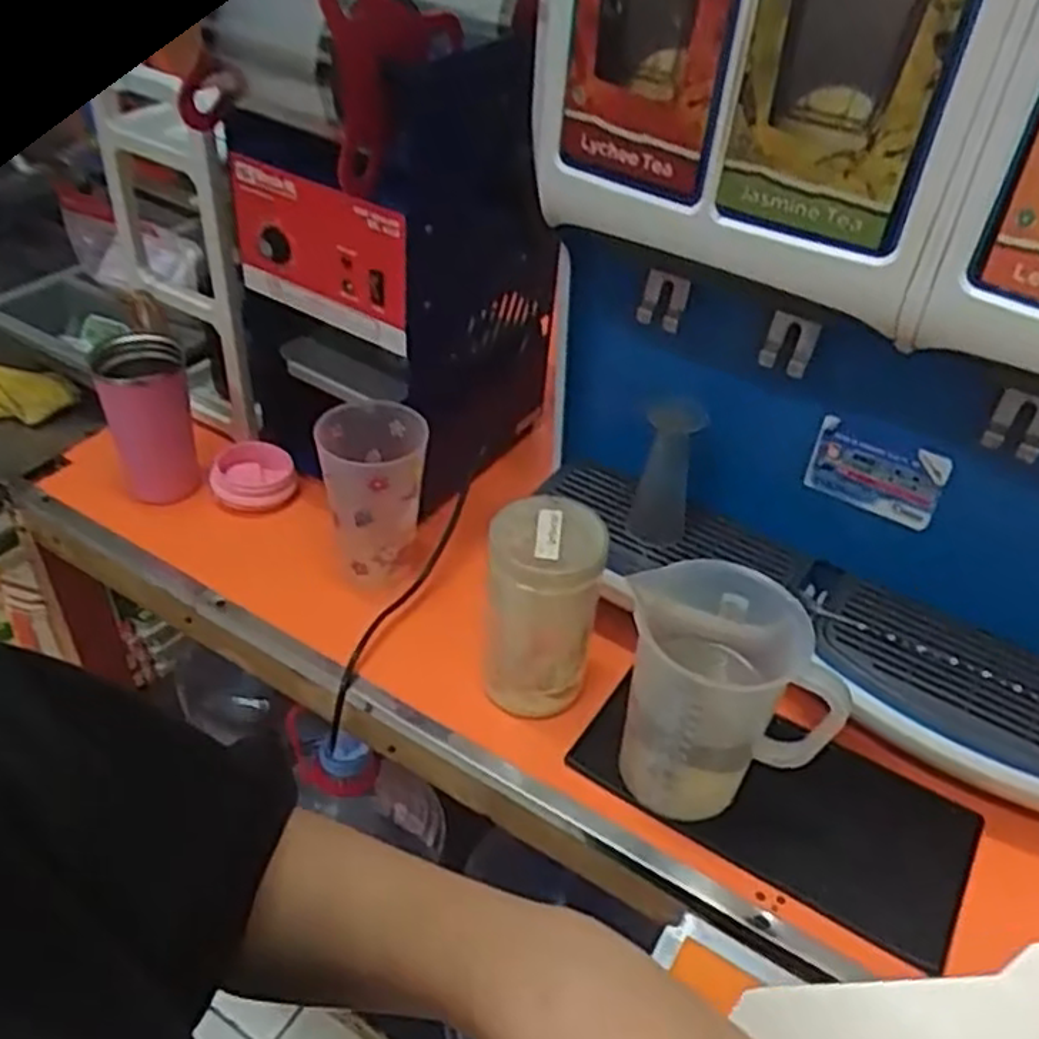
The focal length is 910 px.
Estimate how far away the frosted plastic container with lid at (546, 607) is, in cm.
72.3
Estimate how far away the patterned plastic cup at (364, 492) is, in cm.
82.1
